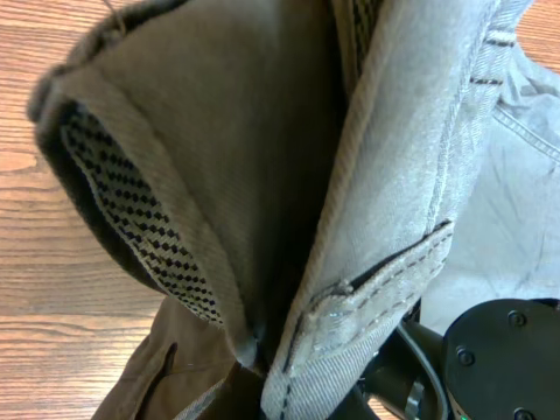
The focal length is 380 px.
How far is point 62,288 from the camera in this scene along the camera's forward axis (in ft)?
0.966

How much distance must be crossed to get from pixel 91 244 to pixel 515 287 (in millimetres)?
389

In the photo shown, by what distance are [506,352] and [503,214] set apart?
25.2 cm

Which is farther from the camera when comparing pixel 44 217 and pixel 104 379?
pixel 104 379

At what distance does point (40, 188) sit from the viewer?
11.12 inches

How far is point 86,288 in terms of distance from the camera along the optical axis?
29.8cm

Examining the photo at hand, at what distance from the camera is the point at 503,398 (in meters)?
0.135

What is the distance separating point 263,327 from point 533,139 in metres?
0.380

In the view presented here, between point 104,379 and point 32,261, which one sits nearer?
point 32,261

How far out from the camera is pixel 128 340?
12.16 inches

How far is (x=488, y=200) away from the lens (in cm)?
35.0

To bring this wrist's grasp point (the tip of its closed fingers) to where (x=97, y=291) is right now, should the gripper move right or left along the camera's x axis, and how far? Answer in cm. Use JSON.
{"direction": "left", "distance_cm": 14.5}

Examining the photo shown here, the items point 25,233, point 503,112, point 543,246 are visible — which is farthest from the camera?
point 543,246

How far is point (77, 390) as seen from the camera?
0.307 m

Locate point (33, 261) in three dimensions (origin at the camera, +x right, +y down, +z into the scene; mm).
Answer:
(-185, 39, 288)

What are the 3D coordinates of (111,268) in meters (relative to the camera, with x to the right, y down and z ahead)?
(-0.132, 0.046, 0.299)

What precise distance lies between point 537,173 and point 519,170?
0.020 metres

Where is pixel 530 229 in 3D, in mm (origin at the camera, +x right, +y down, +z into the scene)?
(247, 19, 364)

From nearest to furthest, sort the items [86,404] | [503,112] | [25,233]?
[25,233] → [86,404] → [503,112]

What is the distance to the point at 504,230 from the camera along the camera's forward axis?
0.358 metres

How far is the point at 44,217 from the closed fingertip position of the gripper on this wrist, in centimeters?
26.1

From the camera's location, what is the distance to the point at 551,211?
366 mm

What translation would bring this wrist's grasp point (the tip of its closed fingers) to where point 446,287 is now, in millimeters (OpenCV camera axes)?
(153, 39, 253)

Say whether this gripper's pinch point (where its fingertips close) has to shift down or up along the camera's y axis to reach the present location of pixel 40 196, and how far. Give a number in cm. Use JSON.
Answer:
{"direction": "up", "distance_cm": 4.4}

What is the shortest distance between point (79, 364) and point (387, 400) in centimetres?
23.9

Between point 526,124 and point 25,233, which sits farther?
point 526,124
